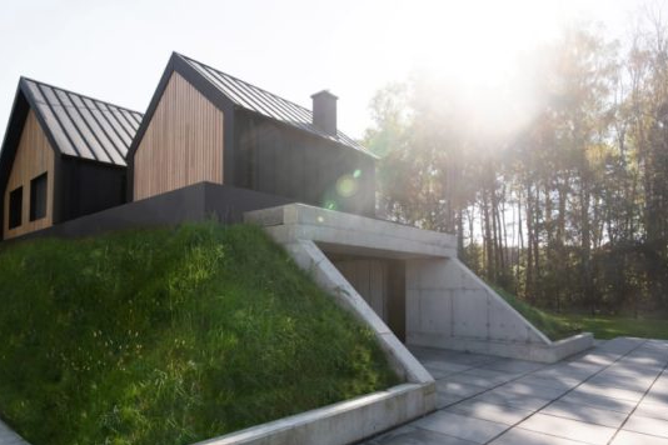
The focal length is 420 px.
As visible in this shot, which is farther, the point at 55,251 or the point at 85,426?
the point at 55,251

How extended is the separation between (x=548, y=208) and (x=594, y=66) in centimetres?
825

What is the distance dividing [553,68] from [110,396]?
28202 mm

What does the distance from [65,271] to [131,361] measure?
409 centimetres

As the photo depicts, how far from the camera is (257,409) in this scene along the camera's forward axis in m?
4.40

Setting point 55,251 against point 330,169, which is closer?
point 55,251

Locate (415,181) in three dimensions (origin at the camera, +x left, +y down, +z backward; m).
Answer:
(-5.92, -2.88, -33.36)

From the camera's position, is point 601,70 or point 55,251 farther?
point 601,70

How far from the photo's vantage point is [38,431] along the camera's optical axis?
3866mm

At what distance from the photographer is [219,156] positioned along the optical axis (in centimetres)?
1109

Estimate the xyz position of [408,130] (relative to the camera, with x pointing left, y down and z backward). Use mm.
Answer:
(-4908, -6222, -31084)

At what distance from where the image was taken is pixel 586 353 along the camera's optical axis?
12180 millimetres

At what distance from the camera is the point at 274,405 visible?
14.9 feet

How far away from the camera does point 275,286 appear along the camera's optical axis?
21.8 feet

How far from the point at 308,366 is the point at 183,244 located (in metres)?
3.12

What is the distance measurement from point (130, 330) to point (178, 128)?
846cm

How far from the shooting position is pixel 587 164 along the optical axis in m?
27.4

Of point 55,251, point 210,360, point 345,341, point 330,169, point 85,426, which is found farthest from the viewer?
point 330,169

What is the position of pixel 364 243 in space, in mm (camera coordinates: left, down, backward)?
(-630, 517, -9739)

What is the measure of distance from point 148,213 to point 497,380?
327 inches

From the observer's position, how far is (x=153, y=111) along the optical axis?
1320 centimetres

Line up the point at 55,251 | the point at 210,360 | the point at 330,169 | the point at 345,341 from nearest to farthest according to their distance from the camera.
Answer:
the point at 210,360, the point at 345,341, the point at 55,251, the point at 330,169

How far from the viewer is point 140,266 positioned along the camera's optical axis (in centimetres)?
670
